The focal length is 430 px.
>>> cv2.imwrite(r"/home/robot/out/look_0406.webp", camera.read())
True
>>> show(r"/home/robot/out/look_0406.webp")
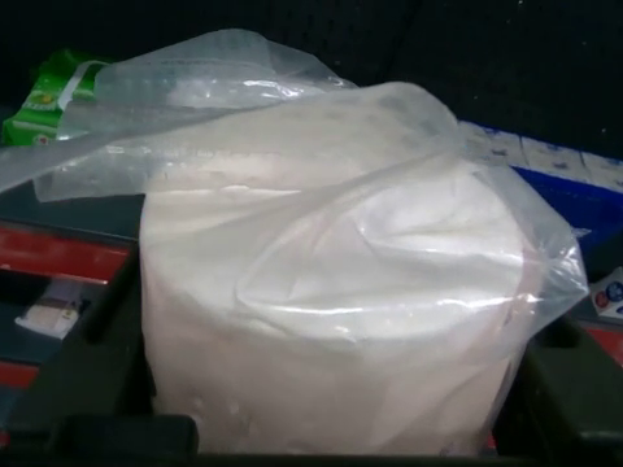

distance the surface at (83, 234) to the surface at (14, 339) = 0.426 m.
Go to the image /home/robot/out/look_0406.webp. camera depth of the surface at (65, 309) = 0.660 m.
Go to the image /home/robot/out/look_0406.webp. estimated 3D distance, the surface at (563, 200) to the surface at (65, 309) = 0.695 m.
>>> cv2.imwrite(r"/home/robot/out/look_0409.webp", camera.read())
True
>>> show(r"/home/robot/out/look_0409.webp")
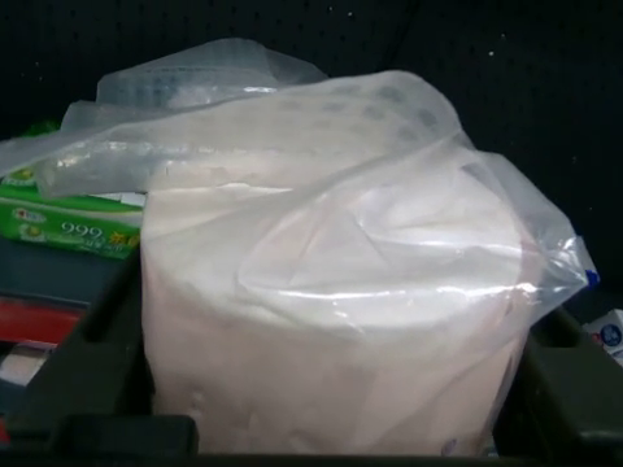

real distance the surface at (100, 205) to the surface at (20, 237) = 0.091 m.
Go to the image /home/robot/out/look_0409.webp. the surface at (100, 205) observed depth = 0.365 m.
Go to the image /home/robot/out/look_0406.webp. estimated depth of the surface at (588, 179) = 0.358 m.
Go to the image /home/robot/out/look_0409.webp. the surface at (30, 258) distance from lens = 0.389 m.
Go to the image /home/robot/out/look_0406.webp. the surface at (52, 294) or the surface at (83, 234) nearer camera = The surface at (83, 234).
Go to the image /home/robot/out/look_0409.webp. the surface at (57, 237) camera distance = 0.380 m.
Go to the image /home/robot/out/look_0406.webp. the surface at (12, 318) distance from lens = 0.659 m.
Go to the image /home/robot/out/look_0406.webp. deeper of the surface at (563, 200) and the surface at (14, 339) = The surface at (14, 339).
